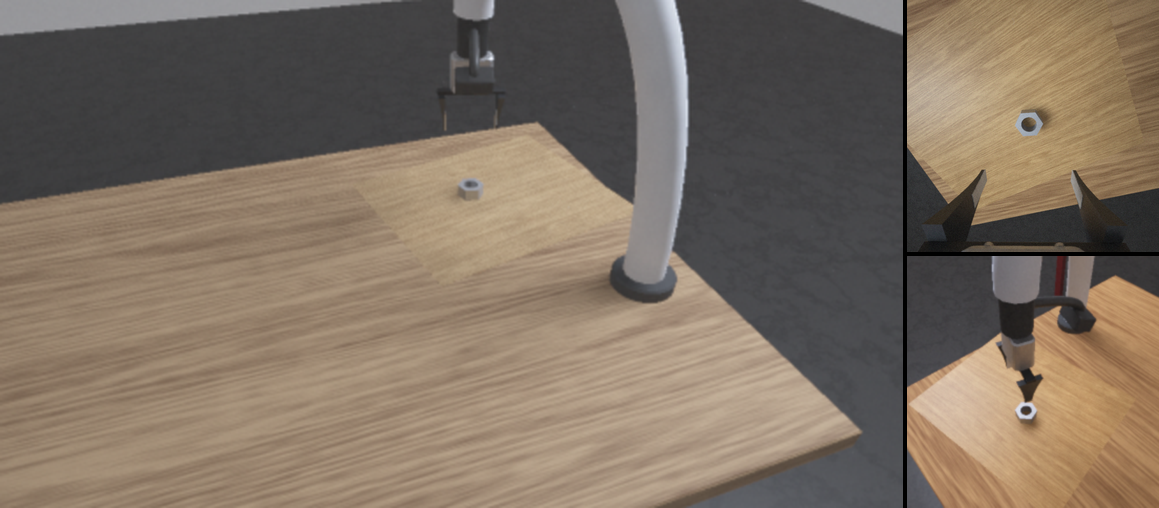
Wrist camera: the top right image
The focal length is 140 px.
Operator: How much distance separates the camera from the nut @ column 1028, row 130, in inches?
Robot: 9.0 in
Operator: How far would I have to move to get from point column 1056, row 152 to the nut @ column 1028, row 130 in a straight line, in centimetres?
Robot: 7.1 cm
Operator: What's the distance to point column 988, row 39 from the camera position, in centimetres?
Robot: 19.2 cm
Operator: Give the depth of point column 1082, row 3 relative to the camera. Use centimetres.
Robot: 17.6 cm
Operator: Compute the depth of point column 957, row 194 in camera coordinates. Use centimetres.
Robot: 30.1 cm
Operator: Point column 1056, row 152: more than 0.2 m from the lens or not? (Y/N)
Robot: Y
